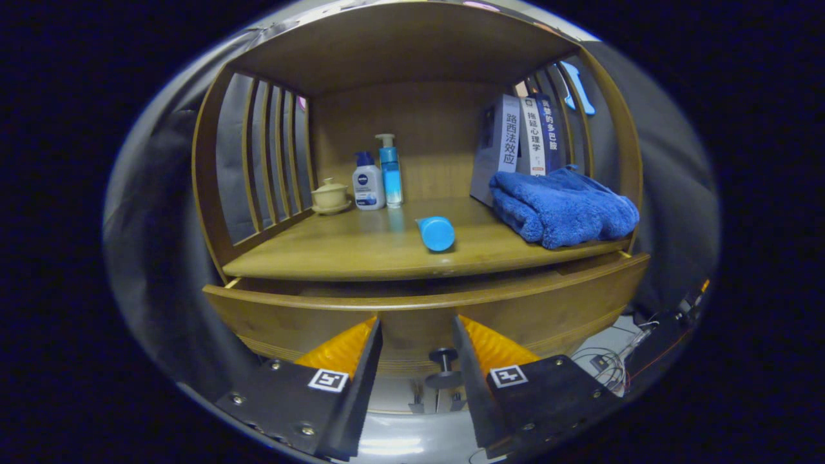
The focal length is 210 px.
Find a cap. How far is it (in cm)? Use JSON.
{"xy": [436, 229], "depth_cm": 19.6}
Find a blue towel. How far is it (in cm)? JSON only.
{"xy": [557, 207], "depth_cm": 17.1}
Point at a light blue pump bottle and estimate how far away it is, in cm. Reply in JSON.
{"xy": [390, 169], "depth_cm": 41.1}
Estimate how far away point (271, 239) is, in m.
0.293
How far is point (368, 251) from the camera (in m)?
0.219
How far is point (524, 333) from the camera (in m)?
0.145
